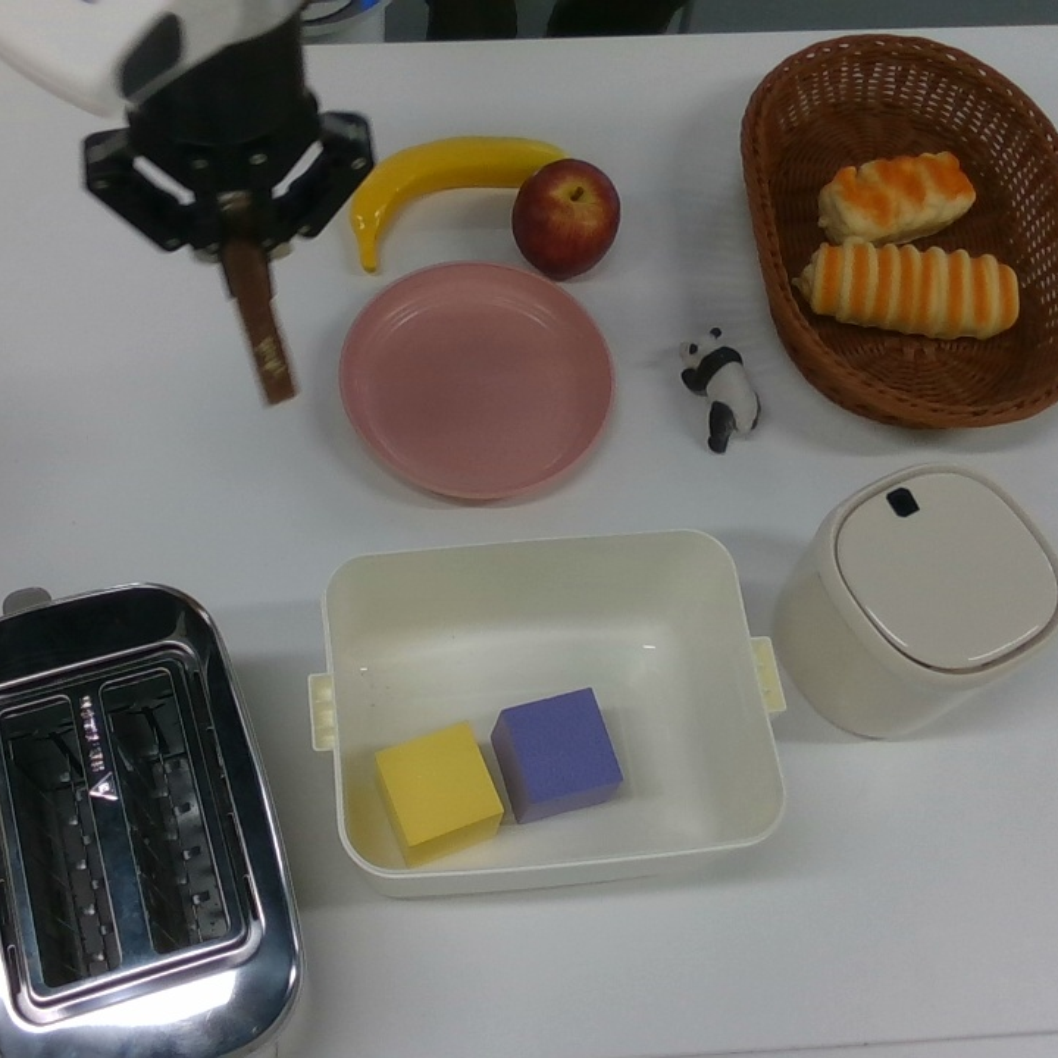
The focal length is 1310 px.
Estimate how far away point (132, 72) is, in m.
0.455
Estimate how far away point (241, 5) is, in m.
0.470
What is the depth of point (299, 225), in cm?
61.1
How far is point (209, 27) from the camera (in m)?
0.466
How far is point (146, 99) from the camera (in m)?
0.522
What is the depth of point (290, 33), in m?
0.509
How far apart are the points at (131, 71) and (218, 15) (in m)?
0.039
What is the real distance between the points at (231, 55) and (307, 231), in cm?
12.8
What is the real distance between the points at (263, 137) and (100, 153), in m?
0.072
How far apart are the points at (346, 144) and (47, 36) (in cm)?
16.6
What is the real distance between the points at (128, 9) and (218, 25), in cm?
3.6
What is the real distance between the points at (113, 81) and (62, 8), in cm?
3.0
